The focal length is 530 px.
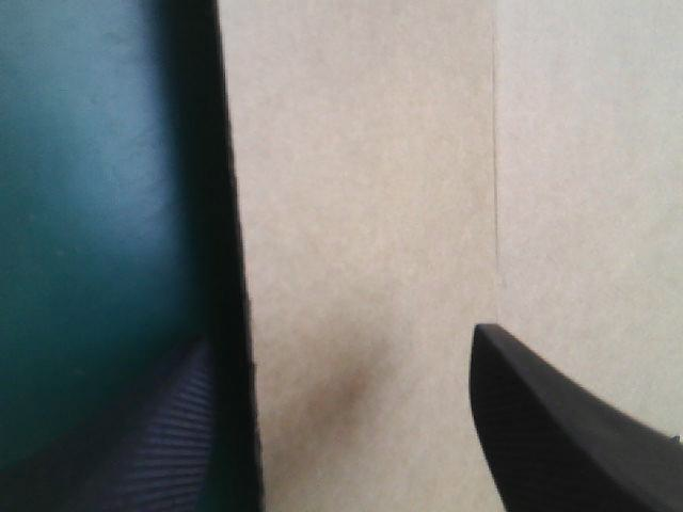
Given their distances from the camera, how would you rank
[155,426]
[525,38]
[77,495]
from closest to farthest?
[77,495]
[155,426]
[525,38]

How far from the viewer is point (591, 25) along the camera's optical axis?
18.4 centimetres

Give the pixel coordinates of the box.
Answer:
(427,160)

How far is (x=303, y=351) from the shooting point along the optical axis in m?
0.130

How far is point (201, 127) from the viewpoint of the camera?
122 millimetres

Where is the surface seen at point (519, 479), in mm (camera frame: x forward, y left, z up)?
(93, -32, -44)

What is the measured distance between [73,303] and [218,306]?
0.031 m

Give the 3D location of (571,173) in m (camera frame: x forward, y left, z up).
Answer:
(0.188, -0.083, 0.020)

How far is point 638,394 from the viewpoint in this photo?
0.226 meters

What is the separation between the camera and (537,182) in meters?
0.181

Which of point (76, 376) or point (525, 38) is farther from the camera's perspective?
point (525, 38)

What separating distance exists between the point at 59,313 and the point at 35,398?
0.019 meters

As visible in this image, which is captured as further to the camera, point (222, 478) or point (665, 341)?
point (665, 341)

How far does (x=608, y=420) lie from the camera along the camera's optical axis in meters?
0.077

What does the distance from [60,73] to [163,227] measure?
38 millimetres

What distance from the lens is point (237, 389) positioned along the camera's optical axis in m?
0.134

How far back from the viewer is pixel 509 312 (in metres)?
0.183

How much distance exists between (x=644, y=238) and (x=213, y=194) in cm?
17.6
